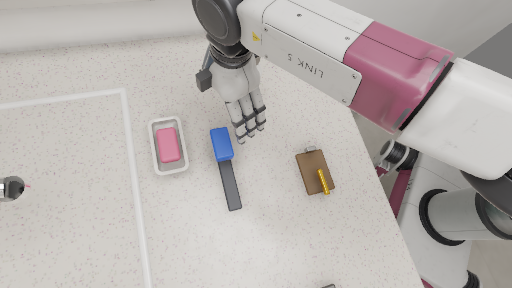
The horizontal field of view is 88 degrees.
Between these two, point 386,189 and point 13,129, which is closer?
point 13,129

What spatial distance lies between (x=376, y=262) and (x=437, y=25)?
905mm

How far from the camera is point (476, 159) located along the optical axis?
198mm

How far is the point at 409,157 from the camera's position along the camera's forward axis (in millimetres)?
1075

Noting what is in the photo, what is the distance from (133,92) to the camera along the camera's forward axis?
620mm

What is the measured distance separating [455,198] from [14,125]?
1181mm

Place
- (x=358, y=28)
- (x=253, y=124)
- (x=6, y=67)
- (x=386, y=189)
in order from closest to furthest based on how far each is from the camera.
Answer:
(x=358, y=28), (x=253, y=124), (x=6, y=67), (x=386, y=189)

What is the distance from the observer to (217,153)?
21.66 inches

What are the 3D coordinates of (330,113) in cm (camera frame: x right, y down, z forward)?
(19.3, -7.9, 68.8)

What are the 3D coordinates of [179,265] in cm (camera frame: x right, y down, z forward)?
(-14.8, 23.4, 51.2)

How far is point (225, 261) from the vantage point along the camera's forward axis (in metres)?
0.527

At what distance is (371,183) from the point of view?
0.637m

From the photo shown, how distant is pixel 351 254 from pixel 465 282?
686 millimetres

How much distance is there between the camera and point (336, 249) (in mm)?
570

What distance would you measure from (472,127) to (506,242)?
2.010 metres

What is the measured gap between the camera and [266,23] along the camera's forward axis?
241 millimetres

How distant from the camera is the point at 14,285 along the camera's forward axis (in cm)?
46.1

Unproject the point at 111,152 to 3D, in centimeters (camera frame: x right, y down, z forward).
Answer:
(-30.8, 1.8, 56.5)

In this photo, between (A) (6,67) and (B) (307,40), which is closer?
(B) (307,40)

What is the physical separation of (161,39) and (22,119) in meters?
0.353

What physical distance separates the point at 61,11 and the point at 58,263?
19.56 inches

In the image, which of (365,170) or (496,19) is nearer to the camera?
(365,170)

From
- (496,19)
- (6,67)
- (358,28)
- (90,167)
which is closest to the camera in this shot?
(358,28)
